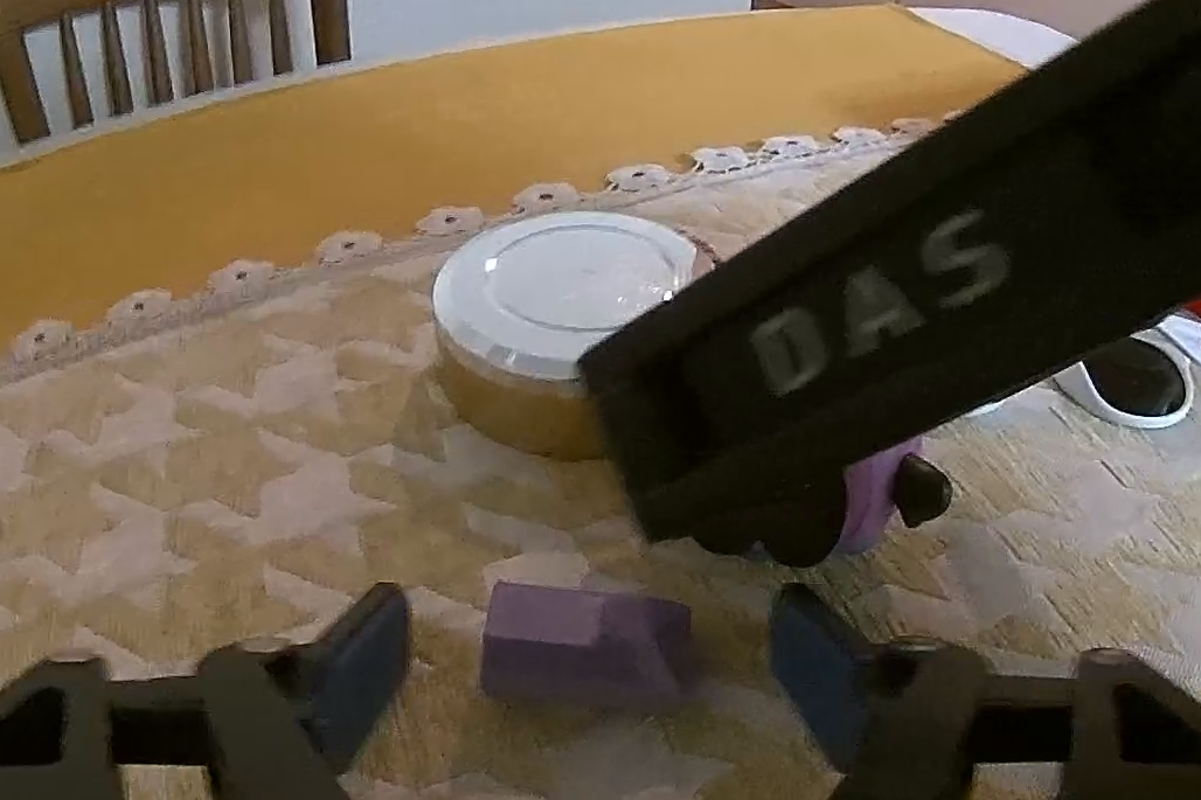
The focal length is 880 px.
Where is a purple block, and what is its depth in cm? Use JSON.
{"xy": [583, 648], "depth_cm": 14.4}
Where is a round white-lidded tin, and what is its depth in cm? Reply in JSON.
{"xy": [566, 315], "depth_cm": 20.3}
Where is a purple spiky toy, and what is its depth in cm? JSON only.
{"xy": [881, 496], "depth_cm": 15.4}
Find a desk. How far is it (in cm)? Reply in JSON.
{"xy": [16, 526], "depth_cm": 18.0}
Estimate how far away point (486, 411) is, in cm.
20.2
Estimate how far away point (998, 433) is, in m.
0.208
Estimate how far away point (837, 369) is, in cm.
7.2
